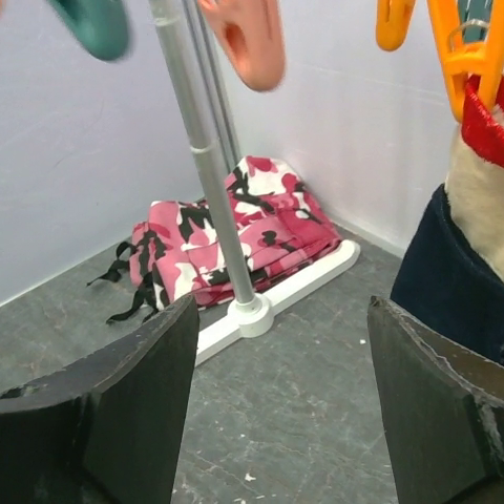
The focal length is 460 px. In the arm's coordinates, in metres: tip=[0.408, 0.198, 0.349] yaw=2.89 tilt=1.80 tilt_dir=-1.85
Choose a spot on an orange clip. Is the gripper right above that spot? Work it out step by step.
Orange clip: pixel (260, 62)
Where the gripper would land: below the image
Error right in the image ~ 0.002 m
Error up in the image ~ 0.036 m
Image right, in the arm's axes = (cos(yaw), sin(yaw)) = (cos(2.89), sin(2.89)) = (-0.969, 0.249)
Image up, in the arm's axes = (-sin(yaw), cos(yaw)) = (-0.249, -0.969)
Move = error right * image right + error up * image up = 0.002 * (-0.969, 0.249) + 0.036 * (-0.249, -0.969) = (-0.011, -0.034) m
Goal = tip + move = (0.408, 0.198) + (-0.011, -0.034) = (0.397, 0.164) m
Distance to move = sqrt((-0.011)**2 + (-0.034)**2) = 0.036 m
Lined up (within 0.02 m)? 0.036 >= 0.02, so no
